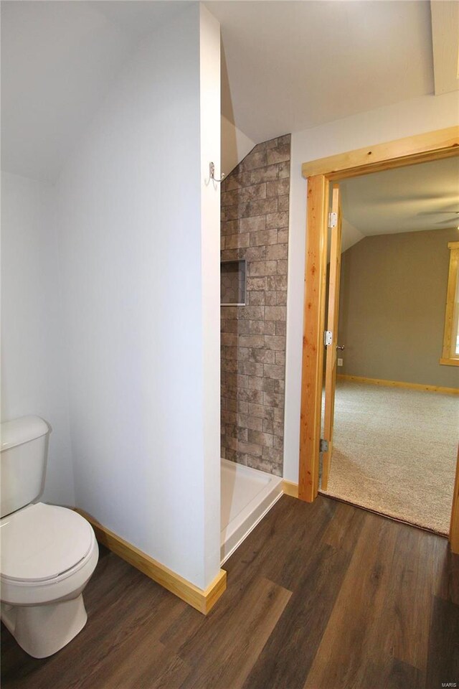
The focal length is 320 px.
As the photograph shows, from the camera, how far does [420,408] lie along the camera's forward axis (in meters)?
4.16

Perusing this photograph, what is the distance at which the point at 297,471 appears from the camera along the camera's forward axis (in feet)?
7.27

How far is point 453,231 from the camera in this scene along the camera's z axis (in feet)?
15.2

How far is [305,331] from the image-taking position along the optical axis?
2045 mm

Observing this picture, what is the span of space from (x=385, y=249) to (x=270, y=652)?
530 centimetres

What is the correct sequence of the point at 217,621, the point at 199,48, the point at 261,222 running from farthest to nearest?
1. the point at 261,222
2. the point at 217,621
3. the point at 199,48

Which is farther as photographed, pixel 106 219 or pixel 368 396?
pixel 368 396

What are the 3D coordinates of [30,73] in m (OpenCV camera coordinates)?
(-0.79, -1.07, 1.25)

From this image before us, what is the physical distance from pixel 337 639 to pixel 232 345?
67.2 inches

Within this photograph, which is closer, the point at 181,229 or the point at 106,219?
the point at 181,229

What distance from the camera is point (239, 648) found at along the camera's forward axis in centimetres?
125

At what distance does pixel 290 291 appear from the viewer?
6.97ft

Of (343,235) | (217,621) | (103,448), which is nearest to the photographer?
(217,621)

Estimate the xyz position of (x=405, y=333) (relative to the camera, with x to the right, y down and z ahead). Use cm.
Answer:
(284, -18, 511)

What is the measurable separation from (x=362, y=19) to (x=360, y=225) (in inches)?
143

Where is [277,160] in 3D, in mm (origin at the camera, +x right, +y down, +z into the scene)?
(312, -1205, 2070)

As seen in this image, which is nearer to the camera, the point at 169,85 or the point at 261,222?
the point at 169,85

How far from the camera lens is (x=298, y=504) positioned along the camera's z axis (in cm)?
215

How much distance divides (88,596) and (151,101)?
2213mm

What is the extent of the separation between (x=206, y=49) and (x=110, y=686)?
232cm

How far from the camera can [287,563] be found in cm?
167

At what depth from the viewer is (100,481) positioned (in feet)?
5.88

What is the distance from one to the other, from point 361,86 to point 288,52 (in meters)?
0.44
